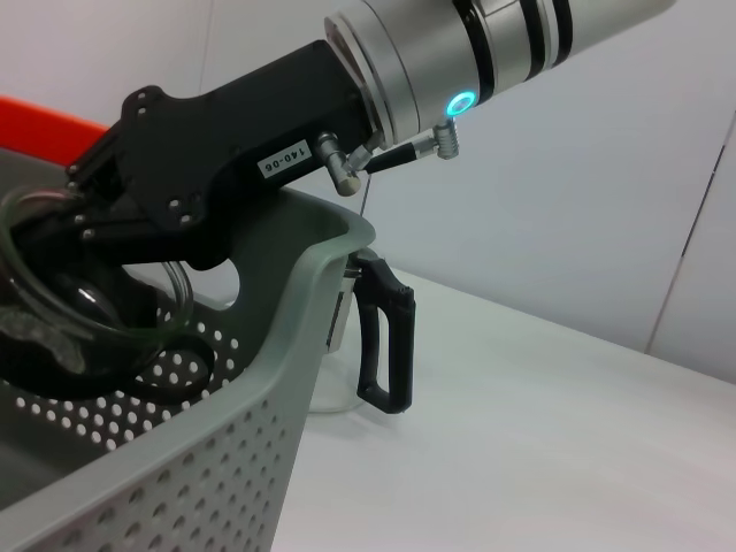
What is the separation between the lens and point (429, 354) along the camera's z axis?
0.657 meters

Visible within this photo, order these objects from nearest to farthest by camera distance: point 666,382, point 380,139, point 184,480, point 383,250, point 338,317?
point 184,480
point 380,139
point 338,317
point 666,382
point 383,250

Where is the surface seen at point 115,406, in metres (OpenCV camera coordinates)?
(-0.123, 0.063, 0.354)

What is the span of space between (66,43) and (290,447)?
0.738 meters

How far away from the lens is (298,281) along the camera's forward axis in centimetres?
21.1

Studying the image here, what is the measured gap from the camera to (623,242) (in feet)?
2.661

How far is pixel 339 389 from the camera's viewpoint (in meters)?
0.543

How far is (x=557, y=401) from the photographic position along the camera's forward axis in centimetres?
62.1

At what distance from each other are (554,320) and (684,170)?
0.222 metres

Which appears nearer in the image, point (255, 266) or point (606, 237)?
point (255, 266)

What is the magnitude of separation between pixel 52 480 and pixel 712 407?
598 millimetres

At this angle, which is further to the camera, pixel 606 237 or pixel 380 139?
pixel 606 237

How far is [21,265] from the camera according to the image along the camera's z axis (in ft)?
0.835

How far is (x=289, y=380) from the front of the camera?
0.785ft

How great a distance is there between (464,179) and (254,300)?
1.946ft

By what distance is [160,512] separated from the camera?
18.5cm

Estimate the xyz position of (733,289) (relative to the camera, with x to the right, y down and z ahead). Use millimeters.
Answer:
(412, 10, 781)

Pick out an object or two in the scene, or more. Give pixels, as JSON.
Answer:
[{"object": "cup", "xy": [69, 304]}]
